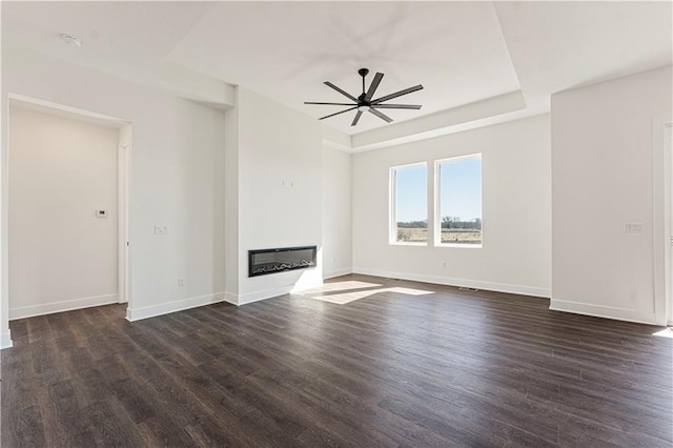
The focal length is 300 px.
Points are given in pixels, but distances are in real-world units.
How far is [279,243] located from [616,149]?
16.2 feet

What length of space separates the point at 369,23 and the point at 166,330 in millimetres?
4050

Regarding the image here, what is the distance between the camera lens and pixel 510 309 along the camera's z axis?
4254 mm

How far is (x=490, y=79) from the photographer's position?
14.1ft

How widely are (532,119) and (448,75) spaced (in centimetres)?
202

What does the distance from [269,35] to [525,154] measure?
4522 millimetres

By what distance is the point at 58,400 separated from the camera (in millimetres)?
2127

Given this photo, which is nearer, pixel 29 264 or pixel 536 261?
pixel 29 264

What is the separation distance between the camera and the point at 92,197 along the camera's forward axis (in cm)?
452

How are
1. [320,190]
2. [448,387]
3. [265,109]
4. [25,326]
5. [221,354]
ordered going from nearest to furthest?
[448,387]
[221,354]
[25,326]
[265,109]
[320,190]

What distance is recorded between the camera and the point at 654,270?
3.56m

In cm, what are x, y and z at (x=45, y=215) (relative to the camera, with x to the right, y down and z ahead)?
(-398, -12, 409)

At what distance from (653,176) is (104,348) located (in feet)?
21.0

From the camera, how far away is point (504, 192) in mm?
5406

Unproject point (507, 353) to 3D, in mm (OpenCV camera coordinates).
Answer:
(1607, 1221, 2811)

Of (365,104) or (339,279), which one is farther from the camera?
(339,279)

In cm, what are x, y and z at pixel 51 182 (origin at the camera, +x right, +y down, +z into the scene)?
(-395, -57, 413)

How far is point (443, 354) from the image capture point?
2.81 m

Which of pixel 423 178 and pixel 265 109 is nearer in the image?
pixel 265 109

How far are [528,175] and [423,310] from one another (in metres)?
3.08

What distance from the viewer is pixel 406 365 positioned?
2.60 meters

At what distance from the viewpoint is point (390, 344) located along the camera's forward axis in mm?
3062

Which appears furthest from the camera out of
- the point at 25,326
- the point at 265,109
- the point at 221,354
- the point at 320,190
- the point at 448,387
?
the point at 320,190
